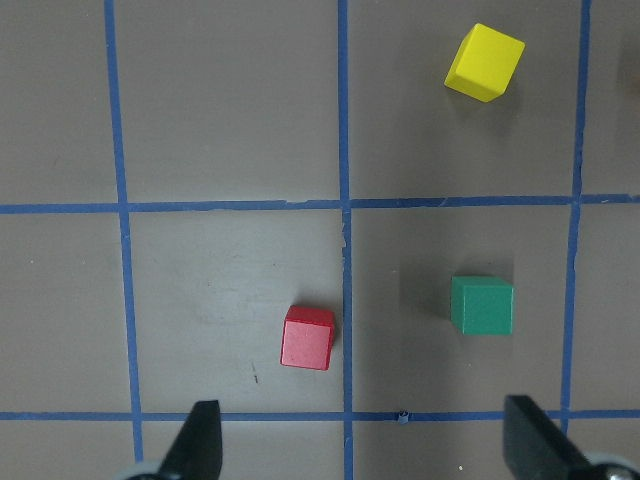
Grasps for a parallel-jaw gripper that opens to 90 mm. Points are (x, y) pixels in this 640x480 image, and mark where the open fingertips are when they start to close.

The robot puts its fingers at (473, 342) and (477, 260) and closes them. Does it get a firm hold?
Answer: Yes

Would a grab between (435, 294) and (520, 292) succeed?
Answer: Yes

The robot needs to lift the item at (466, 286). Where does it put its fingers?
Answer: [[464, 341], [487, 260]]

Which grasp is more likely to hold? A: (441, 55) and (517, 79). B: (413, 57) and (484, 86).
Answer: A

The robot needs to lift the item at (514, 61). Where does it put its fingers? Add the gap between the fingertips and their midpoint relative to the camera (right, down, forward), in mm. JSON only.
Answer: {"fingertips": [[446, 52], [513, 81]], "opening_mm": 72, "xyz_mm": [154, -171, 453]}

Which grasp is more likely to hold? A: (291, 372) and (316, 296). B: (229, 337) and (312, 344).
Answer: A

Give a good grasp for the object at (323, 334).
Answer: [[274, 330], [342, 339]]

